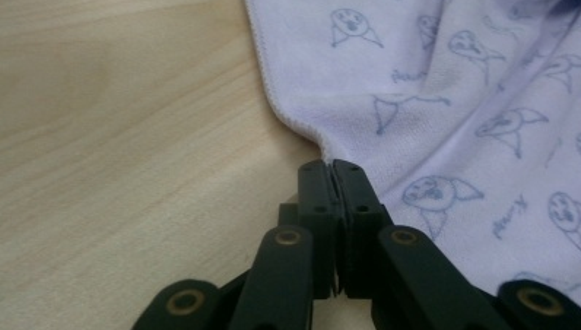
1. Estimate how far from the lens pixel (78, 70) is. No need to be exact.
approx. 12 centimetres
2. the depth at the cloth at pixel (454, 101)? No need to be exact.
approx. 15 centimetres
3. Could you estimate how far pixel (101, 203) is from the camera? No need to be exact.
approx. 10 centimetres
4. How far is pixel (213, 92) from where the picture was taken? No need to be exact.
approx. 13 centimetres
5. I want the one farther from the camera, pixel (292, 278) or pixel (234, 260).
pixel (234, 260)
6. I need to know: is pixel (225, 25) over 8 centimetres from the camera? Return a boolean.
true
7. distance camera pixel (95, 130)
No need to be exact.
approx. 11 centimetres
